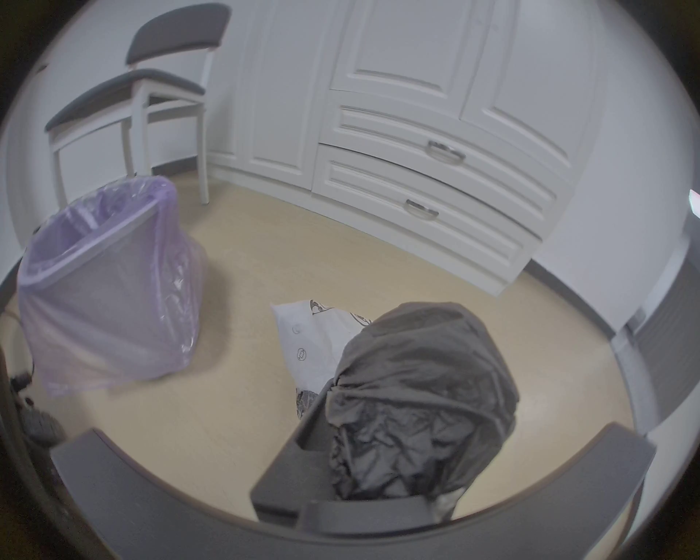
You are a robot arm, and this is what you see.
> Quick one: depth of pixel x=370, y=236 (centimetres)?
Looks like 68.7 cm.
> Pixel x=330, y=356 or pixel x=461, y=275: which one is farther away from the camera?
Pixel x=461, y=275 is further away.
> Is pixel x=386, y=202 more than 90 cm from where the picture was taken?
No
> From this vantage point, how far off is pixel x=297, y=220 (centimetres)?
Maybe 65.4 cm.
> How distant is pixel x=297, y=220 from pixel x=232, y=430 (centimetres)?
approx 62.8 cm
> How far does pixel x=465, y=182 lie from the point of view of this shot (centimetres)?
The camera is 44.7 cm from pixel x=465, y=182.
> Camera distance of pixel x=232, y=430 (centimetres)?
That's 18.8 cm.
> What's the distance between pixel x=465, y=182 and pixel x=386, y=202 (centimetres)?
My estimate is 24.8 cm.
